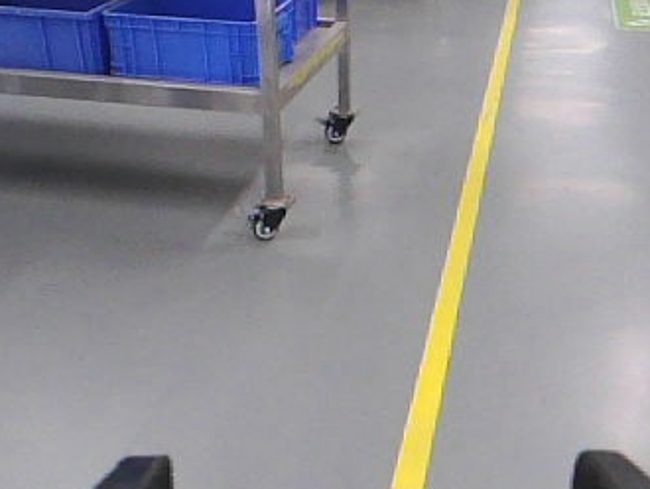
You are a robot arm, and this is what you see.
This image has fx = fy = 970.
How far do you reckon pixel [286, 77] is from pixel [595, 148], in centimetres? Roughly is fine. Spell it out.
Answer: one hundred fourteen centimetres
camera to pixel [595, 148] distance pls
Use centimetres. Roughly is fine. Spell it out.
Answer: three hundred eleven centimetres
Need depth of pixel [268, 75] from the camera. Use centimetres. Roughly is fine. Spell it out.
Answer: two hundred thirty-nine centimetres
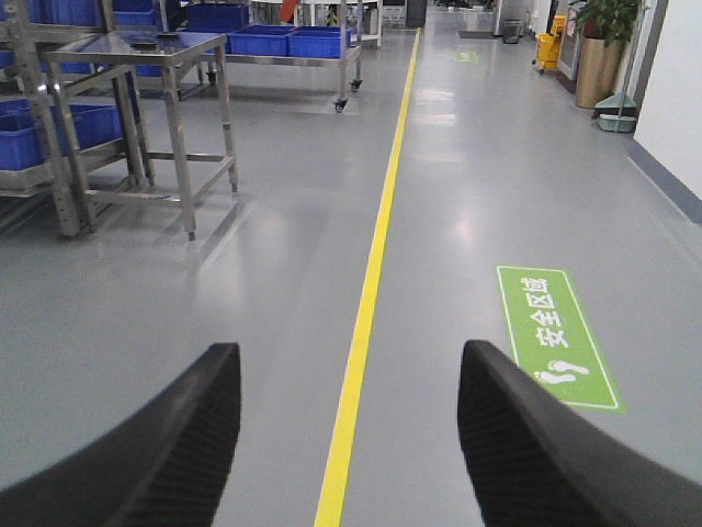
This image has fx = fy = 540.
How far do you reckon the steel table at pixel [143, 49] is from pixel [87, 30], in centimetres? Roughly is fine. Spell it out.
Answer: fifty-seven centimetres
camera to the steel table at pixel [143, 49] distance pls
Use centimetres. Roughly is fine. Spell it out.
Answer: two hundred seventeen centimetres
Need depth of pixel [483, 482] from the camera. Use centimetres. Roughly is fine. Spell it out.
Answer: ten centimetres
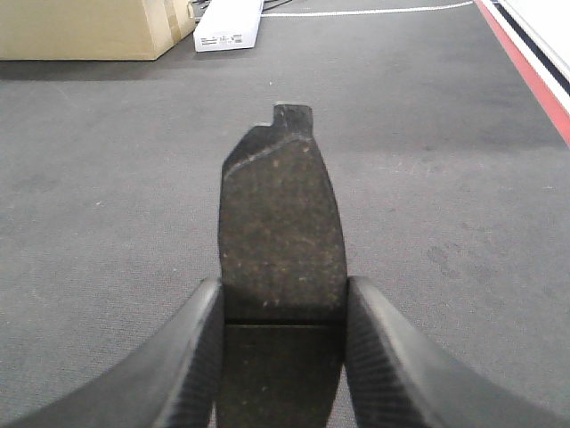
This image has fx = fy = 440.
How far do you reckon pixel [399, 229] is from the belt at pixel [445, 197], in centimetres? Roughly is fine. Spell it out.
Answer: eight centimetres
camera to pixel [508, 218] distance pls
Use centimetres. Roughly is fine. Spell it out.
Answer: forty-nine centimetres
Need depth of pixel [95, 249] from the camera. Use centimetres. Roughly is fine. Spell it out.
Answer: fifty centimetres
